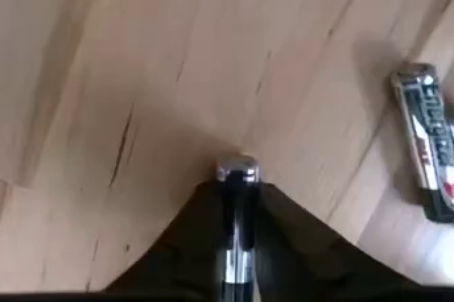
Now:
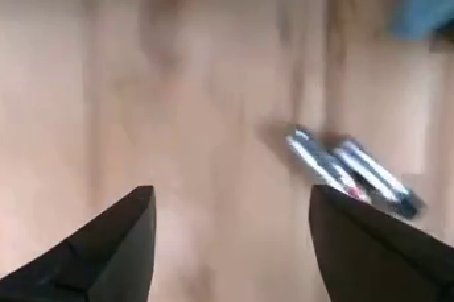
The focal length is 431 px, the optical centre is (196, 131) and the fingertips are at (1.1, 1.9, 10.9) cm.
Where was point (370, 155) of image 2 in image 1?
out of view
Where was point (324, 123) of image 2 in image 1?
[446, 77]
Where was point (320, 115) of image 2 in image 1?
[449, 64]
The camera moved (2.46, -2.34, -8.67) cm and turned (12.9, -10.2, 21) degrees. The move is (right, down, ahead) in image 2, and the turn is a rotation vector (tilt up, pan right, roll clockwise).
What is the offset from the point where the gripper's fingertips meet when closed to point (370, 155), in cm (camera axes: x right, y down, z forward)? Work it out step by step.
In image 1: out of view, so can't triangulate
Depth by eye ≈ 17.7 cm
Right of the camera = (x − centre x) × depth ÷ focal length = (370 − 196) × 17.7 ÷ 431 = 7.1 cm
Down from the camera = (y − centre y) × depth ÷ focal length = (155 − 131) × 17.7 ÷ 431 = 1.0 cm
Offset = (right, down, depth) − fingertips = (7.1, 1.0, 17.7) − (1.1, 1.9, 10.9) = (6.0, -0.9, 6.8) cm
Would closing now pinch that exact spot? no
